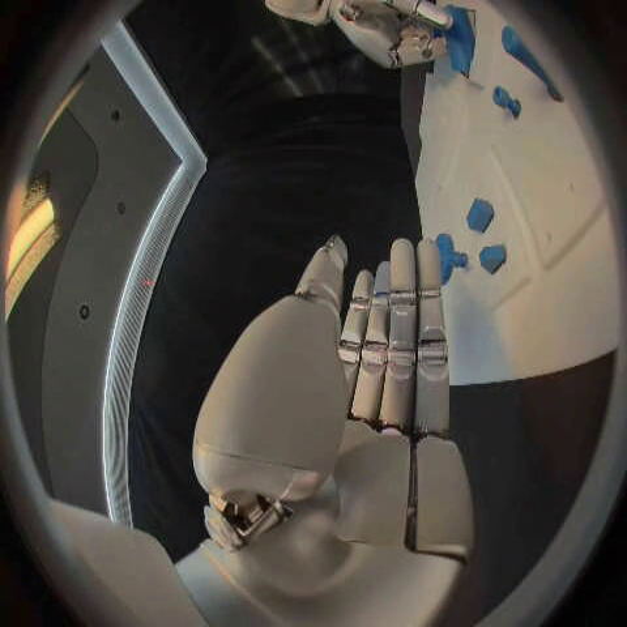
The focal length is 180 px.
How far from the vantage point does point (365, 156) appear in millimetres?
930

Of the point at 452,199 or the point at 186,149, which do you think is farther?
the point at 186,149

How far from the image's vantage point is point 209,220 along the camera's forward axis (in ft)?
3.419

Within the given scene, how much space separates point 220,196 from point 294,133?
72.5 centimetres

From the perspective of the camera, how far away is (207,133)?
3.780ft

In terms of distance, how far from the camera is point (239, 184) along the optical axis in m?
1.083

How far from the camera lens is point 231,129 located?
1.174m

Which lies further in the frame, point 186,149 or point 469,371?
point 186,149

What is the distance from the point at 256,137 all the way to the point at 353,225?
4.210ft

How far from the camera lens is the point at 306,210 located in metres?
0.878

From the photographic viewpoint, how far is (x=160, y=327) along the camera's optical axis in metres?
0.881

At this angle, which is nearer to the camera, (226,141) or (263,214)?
(263,214)

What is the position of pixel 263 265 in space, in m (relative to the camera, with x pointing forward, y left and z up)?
(0.831, 0.255, 0.186)

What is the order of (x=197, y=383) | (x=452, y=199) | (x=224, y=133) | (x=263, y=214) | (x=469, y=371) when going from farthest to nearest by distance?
1. (x=224, y=133)
2. (x=263, y=214)
3. (x=197, y=383)
4. (x=452, y=199)
5. (x=469, y=371)

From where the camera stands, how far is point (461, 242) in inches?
5.94

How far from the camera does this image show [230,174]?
116.5 centimetres

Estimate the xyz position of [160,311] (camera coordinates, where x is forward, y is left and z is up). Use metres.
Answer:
(0.918, 1.050, 0.006)

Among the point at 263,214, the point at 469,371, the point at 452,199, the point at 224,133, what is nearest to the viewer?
the point at 469,371

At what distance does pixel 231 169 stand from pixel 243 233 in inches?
27.94

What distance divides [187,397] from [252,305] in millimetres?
535

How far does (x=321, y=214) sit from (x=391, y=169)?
51.4 centimetres

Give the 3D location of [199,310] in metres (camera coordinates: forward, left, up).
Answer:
(0.846, 0.638, 0.011)

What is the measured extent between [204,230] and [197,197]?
44.2cm
